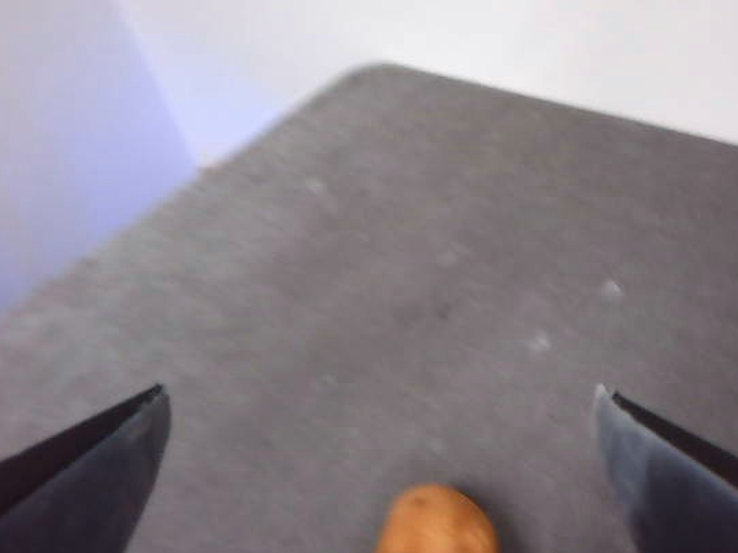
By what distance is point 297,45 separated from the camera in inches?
34.78

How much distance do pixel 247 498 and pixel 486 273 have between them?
9.51 inches

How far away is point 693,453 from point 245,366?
0.400 m

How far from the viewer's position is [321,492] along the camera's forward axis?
1.266 ft

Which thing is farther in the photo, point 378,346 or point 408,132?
point 408,132

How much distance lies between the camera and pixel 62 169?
1.064m

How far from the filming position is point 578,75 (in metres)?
0.597

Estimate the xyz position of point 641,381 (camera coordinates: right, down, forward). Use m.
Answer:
(0.174, 0.067, 0.388)

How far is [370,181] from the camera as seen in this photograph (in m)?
0.606

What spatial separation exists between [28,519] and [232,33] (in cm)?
99.5

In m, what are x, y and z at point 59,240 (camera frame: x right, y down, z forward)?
(-0.544, -0.064, 1.115)

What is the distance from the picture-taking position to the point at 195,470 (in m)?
0.416

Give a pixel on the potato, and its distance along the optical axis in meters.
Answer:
[440,538], 0.295 meters

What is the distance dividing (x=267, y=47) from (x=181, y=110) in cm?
36.8

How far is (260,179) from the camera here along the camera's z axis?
2.113 ft

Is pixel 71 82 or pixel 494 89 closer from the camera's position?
pixel 494 89

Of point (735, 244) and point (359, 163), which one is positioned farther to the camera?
point (359, 163)

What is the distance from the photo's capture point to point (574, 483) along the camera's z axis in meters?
0.354
